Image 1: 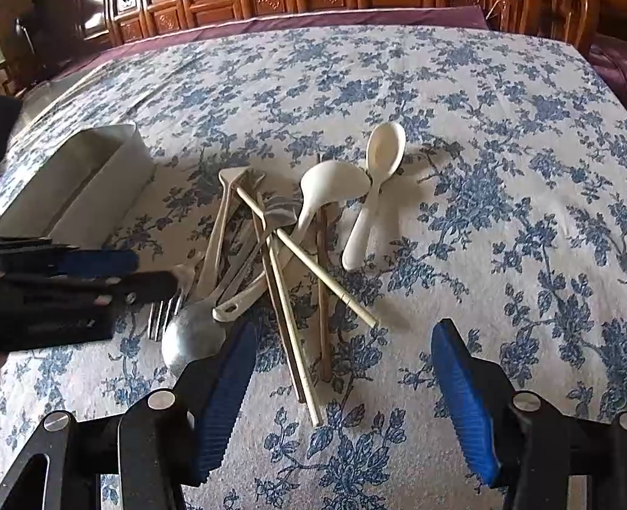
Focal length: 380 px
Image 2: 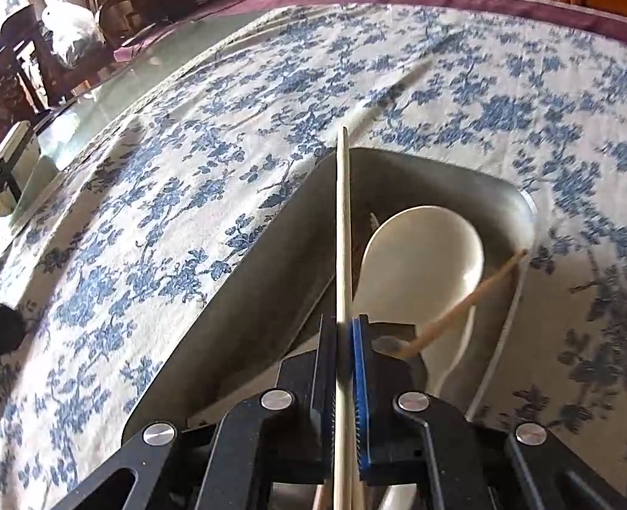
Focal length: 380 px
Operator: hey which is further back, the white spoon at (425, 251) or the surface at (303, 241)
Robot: the surface at (303, 241)
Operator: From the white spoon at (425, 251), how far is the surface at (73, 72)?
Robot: 179.2 centimetres
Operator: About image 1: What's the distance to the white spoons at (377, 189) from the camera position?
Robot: 29.4 centimetres
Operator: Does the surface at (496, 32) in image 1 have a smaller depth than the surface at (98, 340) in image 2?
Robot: no
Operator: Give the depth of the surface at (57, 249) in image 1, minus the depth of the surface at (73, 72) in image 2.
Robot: -109.4 centimetres
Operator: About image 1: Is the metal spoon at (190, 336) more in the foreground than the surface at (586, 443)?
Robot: no
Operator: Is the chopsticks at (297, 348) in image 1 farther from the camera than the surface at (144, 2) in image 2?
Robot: no
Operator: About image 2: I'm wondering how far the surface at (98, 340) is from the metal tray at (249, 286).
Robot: 14.7 centimetres
